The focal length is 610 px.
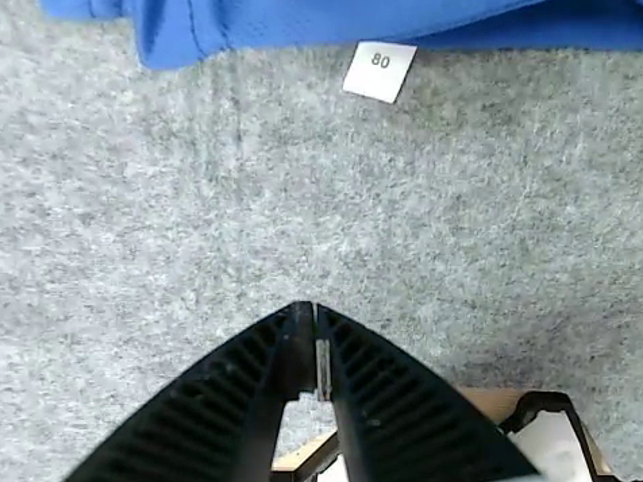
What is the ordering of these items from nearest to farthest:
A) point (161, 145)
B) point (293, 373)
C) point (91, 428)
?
point (293, 373), point (161, 145), point (91, 428)

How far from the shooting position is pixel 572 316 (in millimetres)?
201

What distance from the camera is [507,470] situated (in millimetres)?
86

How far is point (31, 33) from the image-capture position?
145 millimetres

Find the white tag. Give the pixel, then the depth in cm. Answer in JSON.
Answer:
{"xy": [380, 72], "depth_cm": 15.3}

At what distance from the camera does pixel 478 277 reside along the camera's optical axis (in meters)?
0.191

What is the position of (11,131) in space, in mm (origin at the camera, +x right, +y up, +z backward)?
(-79, 28, -159)

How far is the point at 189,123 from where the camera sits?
0.159 m

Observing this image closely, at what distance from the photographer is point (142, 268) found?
0.604 ft

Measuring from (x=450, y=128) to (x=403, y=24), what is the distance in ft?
0.140

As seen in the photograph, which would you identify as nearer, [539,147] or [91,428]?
[539,147]

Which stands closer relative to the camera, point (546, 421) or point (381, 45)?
point (381, 45)

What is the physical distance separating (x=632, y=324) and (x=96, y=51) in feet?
0.601

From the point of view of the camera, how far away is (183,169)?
0.167 m

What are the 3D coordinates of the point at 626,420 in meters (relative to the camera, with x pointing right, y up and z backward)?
(0.114, -0.067, -0.230)

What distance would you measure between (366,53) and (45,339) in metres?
0.134

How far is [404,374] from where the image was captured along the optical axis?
108mm

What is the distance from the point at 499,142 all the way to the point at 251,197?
70 millimetres
